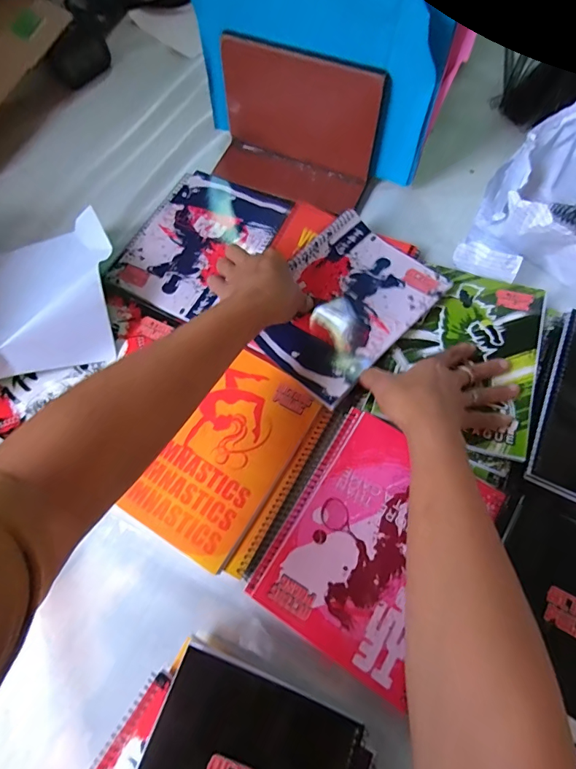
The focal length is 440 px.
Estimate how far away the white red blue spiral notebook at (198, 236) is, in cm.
53.4
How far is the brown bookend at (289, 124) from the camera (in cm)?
52.0
